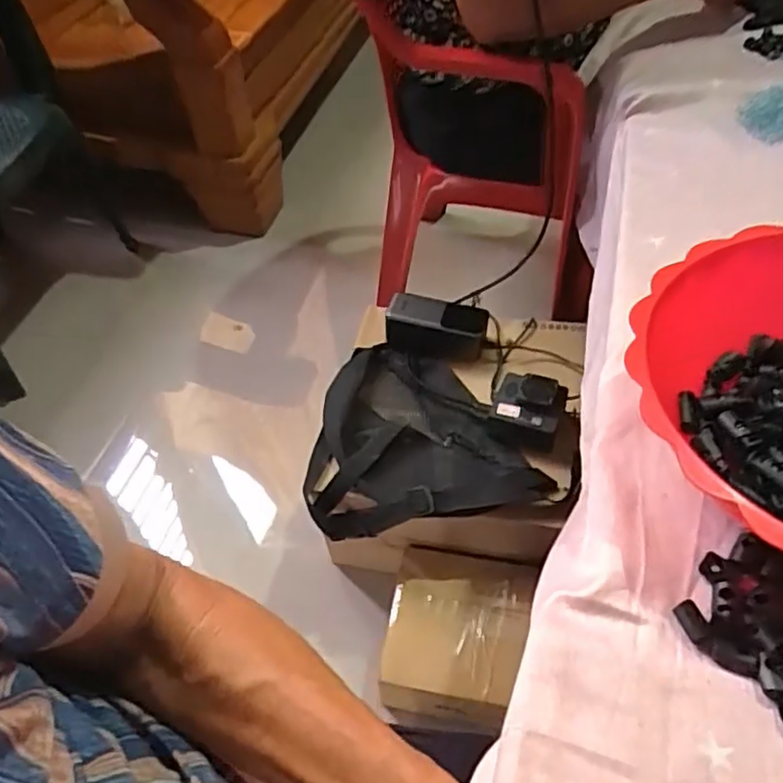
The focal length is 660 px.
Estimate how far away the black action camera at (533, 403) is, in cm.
77.7
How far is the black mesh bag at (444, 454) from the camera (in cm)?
80.5
